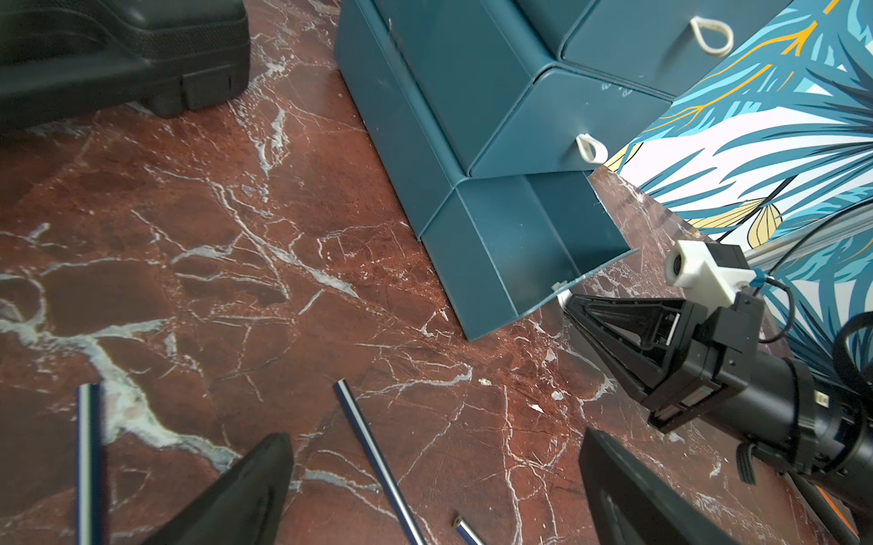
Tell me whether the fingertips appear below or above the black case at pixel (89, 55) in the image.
Below.

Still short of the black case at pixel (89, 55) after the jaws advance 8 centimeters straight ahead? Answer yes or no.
Yes.

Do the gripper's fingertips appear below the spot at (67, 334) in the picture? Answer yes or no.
Yes.

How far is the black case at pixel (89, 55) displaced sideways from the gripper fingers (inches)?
6.8 inches to the left.

